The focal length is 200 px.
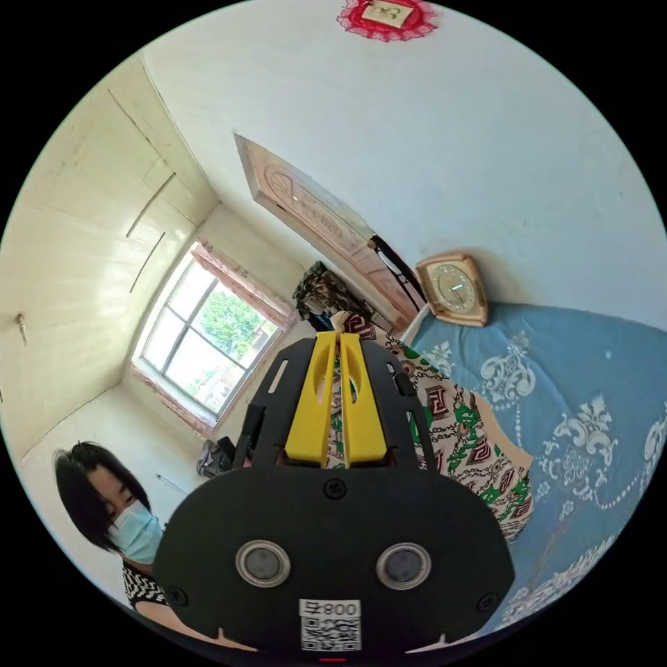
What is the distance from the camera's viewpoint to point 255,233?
2964 mm

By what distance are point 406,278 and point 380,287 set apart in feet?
2.902

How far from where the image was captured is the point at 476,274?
0.742m

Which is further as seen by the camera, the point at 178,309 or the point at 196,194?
the point at 178,309

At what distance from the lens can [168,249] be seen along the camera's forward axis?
93.01 inches

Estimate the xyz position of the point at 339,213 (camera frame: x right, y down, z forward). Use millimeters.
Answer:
(57, -972, 1332)

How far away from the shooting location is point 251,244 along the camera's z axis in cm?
299.0

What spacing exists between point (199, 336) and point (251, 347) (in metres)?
1.116

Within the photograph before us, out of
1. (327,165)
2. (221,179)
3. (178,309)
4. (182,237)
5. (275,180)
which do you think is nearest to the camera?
(327,165)

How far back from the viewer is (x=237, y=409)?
11.868 feet

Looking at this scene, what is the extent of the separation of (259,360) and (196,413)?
1.950 metres

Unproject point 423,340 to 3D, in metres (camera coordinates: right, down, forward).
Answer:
(0.584, 0.003, 1.168)

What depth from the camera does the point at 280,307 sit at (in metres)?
3.253

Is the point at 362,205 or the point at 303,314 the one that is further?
the point at 303,314

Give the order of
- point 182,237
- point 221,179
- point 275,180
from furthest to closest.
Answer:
point 182,237 → point 221,179 → point 275,180

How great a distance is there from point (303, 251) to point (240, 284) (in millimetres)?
1318

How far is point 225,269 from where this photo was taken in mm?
2921

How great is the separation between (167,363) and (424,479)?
4.776 metres

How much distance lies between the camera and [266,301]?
321.5 centimetres

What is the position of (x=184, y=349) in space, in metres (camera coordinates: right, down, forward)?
(-3.022, 0.210, 3.321)

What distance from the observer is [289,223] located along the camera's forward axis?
199.9cm

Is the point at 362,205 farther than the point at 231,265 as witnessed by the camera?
No

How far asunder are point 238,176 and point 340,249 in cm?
141.8
